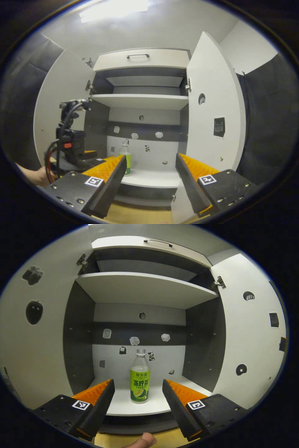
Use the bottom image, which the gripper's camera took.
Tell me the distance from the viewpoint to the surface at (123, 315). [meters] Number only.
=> 0.445
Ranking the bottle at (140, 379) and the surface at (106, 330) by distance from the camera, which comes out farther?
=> surface at (106, 330)
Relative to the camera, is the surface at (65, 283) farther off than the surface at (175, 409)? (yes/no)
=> Yes.
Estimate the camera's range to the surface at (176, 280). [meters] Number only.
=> 0.249
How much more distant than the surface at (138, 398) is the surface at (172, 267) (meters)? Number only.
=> 0.077
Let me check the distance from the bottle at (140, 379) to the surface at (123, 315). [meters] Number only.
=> 0.328
